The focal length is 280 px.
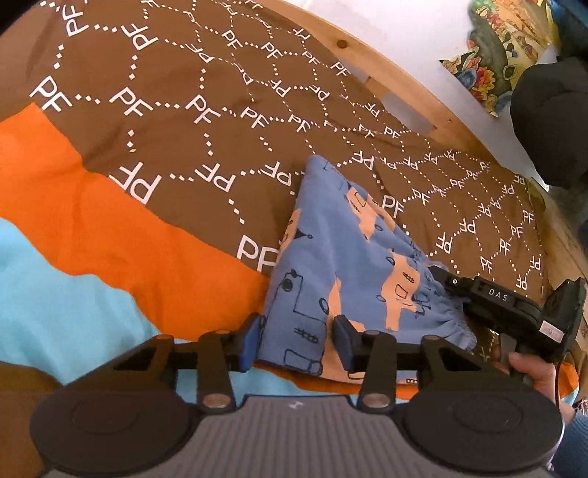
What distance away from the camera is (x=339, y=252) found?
0.656ft

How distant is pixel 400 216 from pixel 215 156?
0.219 meters

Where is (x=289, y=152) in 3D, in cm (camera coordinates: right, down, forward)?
(-0.8, -11.0, 27.8)

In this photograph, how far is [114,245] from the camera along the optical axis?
0.120 meters

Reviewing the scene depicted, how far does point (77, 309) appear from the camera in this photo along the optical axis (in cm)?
8.6

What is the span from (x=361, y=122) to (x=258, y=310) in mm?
362

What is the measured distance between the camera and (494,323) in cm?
22.9

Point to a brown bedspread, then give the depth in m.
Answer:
[191,146], 0.195 m

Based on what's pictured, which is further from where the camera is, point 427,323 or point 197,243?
point 427,323

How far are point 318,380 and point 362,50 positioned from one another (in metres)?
0.515

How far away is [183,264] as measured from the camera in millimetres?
148

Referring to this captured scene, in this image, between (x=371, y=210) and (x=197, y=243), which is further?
(x=371, y=210)

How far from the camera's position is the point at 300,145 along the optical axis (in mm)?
296

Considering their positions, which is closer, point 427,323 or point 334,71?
point 427,323

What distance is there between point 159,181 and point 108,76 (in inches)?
3.88

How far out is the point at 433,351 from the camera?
8.1 centimetres

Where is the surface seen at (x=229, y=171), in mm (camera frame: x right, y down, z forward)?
(-56, -70, 217)

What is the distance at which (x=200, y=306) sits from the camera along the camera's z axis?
139 millimetres
